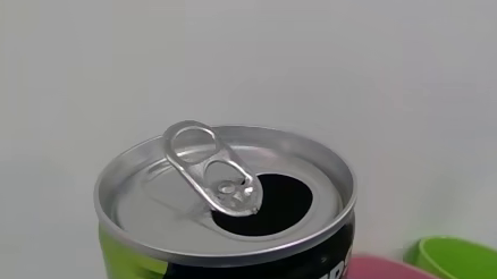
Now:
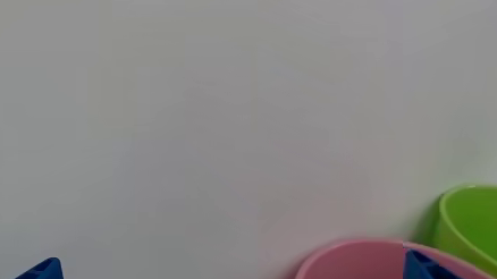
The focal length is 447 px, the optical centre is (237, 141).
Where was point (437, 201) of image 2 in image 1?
[418, 242]
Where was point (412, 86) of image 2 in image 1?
[401, 149]
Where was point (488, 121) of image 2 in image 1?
[453, 187]
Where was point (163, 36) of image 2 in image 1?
[271, 94]
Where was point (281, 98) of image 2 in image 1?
[324, 141]
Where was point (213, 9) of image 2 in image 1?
[297, 83]
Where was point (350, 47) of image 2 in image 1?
[365, 116]
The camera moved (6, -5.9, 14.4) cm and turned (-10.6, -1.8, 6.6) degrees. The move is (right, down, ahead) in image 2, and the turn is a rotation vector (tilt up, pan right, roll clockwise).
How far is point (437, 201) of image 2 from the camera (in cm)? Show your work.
In image 1: (418, 242)
Lens distortion: small
With the camera's turn undone = (418, 242) rotated by (10.6, 1.8, -6.6) degrees = (436, 137)
Disparity in y = 137 - 201 = -64 px
Pixels from centre = 137 - 141 = -4 px
Depth = (focal length · move down - pixels from centre · move ahead) / disparity = (447 · (-5.9) - (-4) · 14.4) / (-64) = (-2637.3 - (-57.6)) / (-64) = -2579.7 / (-64) = 40.3 cm
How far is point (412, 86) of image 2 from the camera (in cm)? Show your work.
In image 1: (401, 149)
Lens distortion: small
With the camera's turn undone = (401, 149) rotated by (10.6, 1.8, -6.6) degrees = (415, 45)
Disparity in y = 45 - 86 = -41 px
Pixels from centre = 45 - 141 = -96 px
Depth = (focal length · move down - pixels from centre · move ahead) / disparity = (447 · (-5.9) - (-96) · 14.4) / (-41) = (-2637.3 - (-1382.4)) / (-41) = -1254.9 / (-41) = 30.6 cm
